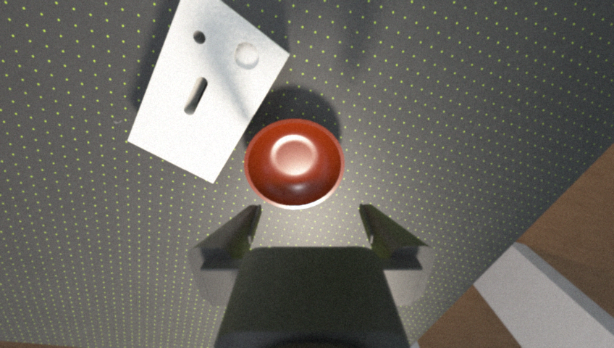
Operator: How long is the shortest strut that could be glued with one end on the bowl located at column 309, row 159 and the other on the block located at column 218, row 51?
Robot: 8 mm
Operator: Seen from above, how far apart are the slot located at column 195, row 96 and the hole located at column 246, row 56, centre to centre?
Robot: 44 mm
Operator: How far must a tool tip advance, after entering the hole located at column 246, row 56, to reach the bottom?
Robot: 3 mm
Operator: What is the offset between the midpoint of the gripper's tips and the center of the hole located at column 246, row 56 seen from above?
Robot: 92 mm
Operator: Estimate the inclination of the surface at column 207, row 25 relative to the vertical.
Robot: 90 degrees
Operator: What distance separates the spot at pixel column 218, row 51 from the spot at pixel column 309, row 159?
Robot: 108 mm
